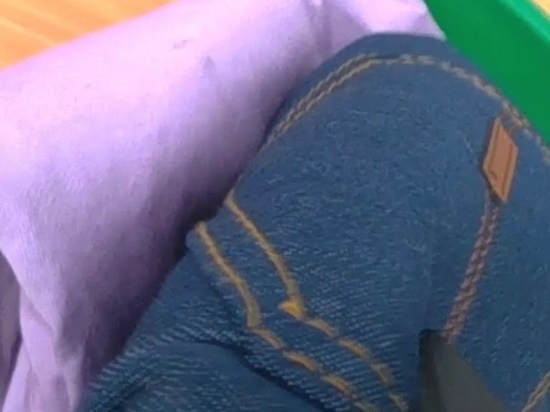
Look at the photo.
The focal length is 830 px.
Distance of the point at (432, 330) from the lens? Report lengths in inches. It's about 5.0in away.
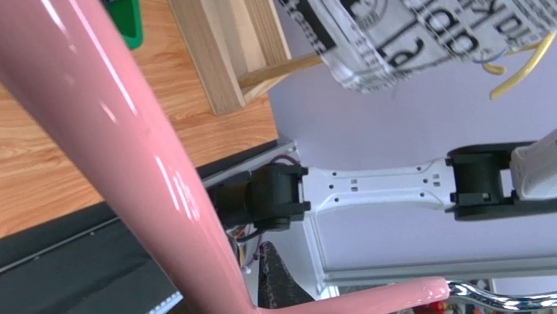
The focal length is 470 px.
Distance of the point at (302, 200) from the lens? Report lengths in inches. It's about 24.1in away.
